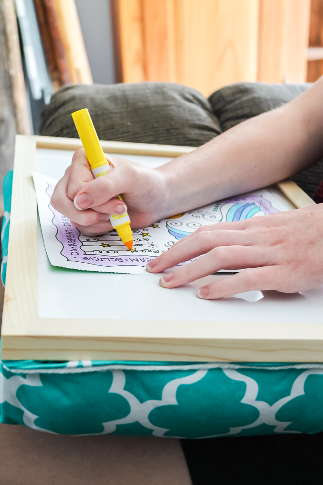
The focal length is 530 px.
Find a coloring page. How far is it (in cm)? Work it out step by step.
Position in the image: (145, 238)
Edges: (44, 244), (290, 207)
Size in the image = √((290 − 44)² + (244 − 207)²) = 249 px
True size ≈ 19.5 cm
Distance from the camera = focal length × true size / size in the image = 530 × 19.5 / 249 = 41.5 cm
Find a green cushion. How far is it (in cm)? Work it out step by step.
Position in the image: (134, 113)
Edges: (44, 108), (217, 119)
Size in the image = √((217 − 44)² + (119 − 108)²) = 173 px
True size ≈ 23.2 cm
Distance from the camera = focal length × true size / size in the image = 530 × 23.2 / 173 = 71.1 cm
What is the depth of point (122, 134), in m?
0.696
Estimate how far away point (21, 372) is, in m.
0.307
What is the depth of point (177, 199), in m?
0.459
